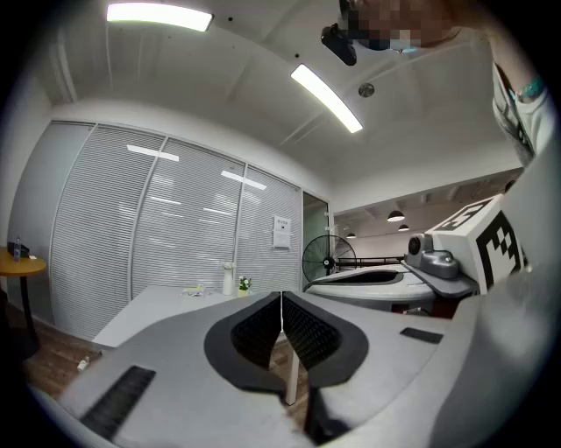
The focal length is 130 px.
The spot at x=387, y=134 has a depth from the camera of 2.12 m.
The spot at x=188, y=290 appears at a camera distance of 1.01 m.
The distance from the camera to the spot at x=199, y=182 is 1.40 m.
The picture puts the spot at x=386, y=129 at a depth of 2.12 m.
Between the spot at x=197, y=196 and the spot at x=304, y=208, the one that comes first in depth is the spot at x=197, y=196.
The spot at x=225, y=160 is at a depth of 1.65 m.
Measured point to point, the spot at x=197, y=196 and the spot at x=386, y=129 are 3.89 m apart.
